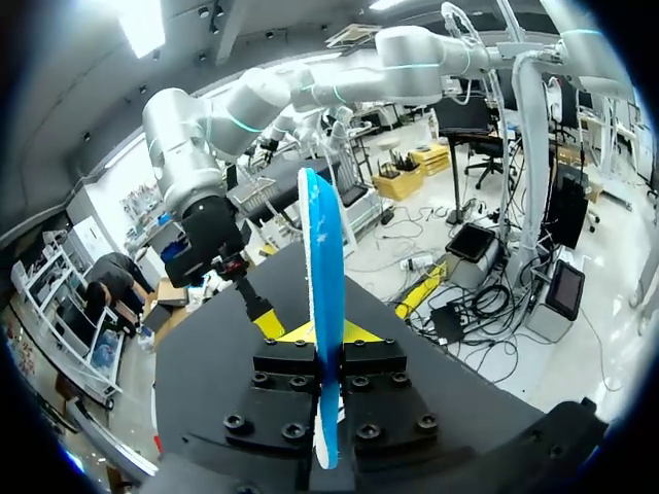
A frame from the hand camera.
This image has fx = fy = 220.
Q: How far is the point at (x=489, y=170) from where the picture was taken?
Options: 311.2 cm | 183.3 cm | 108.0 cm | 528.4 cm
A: 183.3 cm
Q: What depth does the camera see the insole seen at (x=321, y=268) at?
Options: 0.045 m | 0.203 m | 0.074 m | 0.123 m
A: 0.074 m
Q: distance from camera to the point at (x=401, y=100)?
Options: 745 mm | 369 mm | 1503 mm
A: 369 mm
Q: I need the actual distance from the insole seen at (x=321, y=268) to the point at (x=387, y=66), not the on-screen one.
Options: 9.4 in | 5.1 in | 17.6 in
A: 17.6 in
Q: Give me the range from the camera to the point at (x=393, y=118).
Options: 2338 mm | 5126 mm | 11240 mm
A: 5126 mm
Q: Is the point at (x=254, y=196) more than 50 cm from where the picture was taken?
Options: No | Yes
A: Yes
